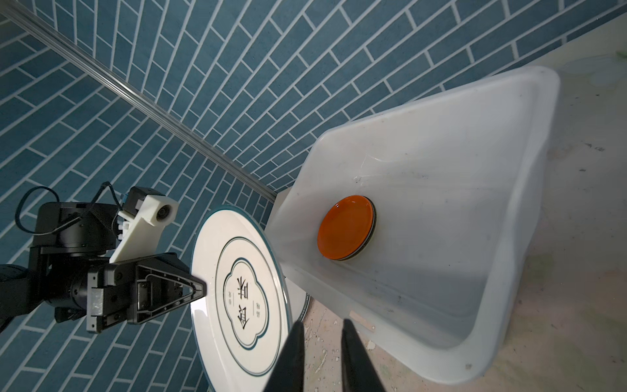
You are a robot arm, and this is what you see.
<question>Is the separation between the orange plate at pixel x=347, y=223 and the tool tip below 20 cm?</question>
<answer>no</answer>
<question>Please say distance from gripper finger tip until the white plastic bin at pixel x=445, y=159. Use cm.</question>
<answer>about 41.1 cm</answer>
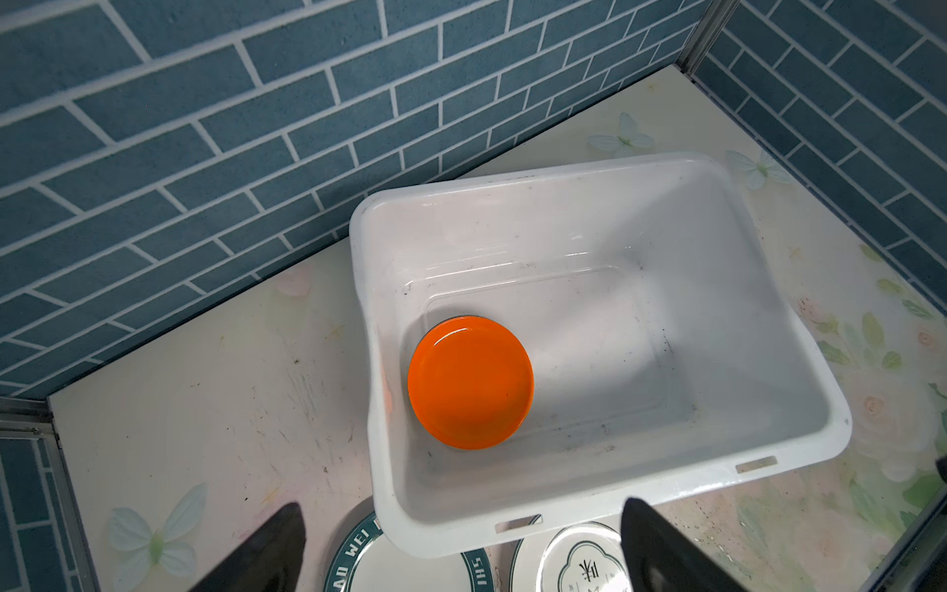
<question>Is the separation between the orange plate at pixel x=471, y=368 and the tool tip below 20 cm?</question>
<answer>no</answer>
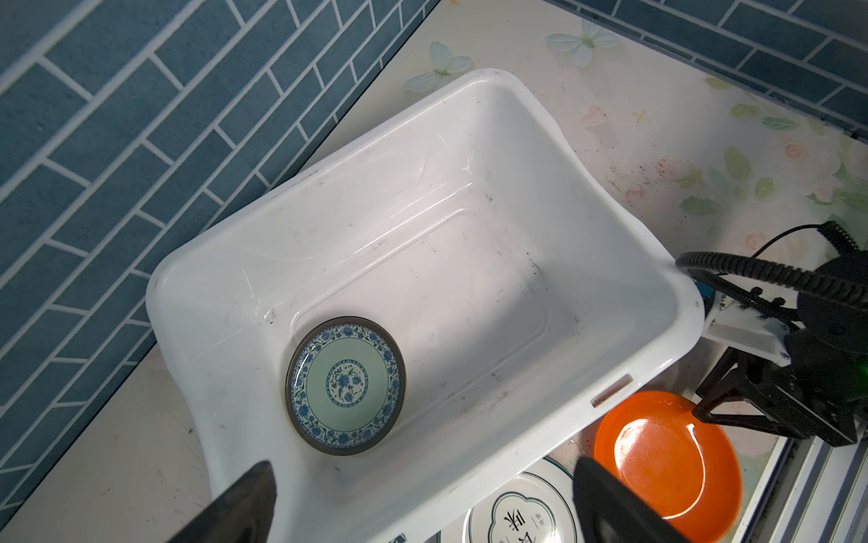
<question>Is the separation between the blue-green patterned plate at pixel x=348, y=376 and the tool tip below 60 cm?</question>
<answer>yes</answer>
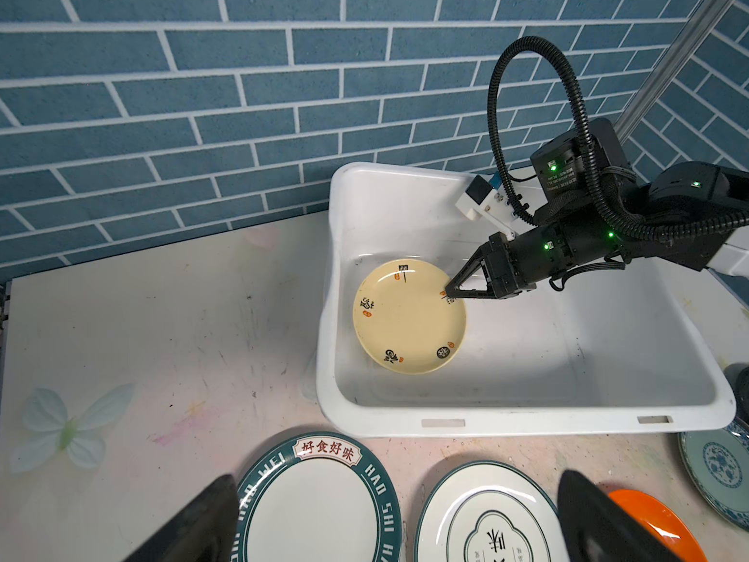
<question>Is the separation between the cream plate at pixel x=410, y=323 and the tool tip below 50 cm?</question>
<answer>yes</answer>
